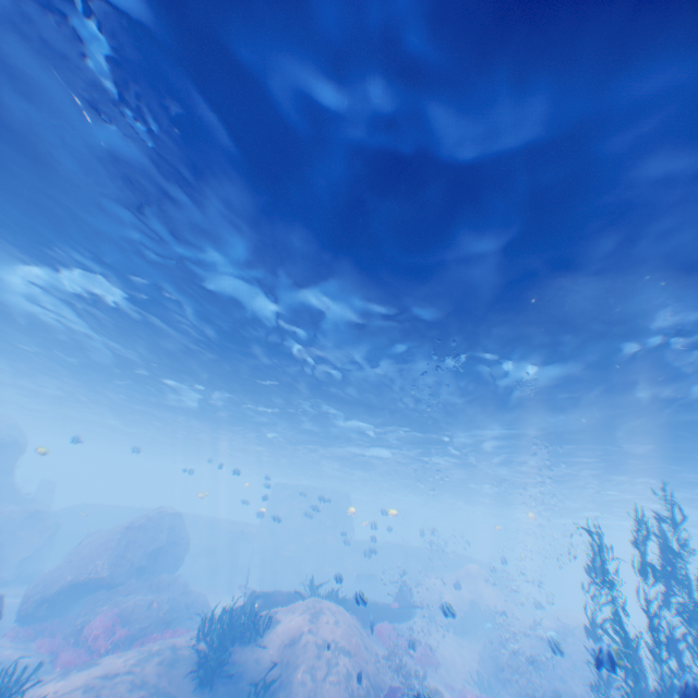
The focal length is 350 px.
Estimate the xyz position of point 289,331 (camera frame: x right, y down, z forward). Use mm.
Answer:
(-2305, -698, 13531)

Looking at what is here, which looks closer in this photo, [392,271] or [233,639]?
[392,271]

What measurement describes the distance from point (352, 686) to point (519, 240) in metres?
14.1

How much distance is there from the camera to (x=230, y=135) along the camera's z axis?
23.0 feet

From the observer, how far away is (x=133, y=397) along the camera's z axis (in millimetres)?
25984

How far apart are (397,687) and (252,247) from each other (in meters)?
14.5

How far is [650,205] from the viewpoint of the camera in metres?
6.89

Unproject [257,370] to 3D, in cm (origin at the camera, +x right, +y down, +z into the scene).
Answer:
(-457, 107, 1752)

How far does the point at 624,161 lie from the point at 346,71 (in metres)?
5.16

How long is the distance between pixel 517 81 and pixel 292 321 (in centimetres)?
932

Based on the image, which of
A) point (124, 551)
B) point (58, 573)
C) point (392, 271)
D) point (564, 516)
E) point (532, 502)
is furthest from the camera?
point (564, 516)

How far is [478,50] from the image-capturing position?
5.22m

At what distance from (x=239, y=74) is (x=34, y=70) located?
4.02m

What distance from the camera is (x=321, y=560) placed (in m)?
34.8

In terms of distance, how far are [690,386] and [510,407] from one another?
247 inches

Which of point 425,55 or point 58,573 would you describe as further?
point 58,573

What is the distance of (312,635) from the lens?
12.2 m

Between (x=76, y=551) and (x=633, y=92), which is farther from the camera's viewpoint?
(x=76, y=551)

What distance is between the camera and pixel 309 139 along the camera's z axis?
6.80 meters

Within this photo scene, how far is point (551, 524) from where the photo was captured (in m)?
51.4

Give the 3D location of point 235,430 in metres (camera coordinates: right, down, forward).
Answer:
(-9.86, 7.03, 30.20)

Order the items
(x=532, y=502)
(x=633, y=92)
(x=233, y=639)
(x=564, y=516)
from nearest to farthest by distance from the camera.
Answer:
(x=633, y=92) → (x=233, y=639) → (x=532, y=502) → (x=564, y=516)

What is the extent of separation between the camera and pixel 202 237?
9703 mm
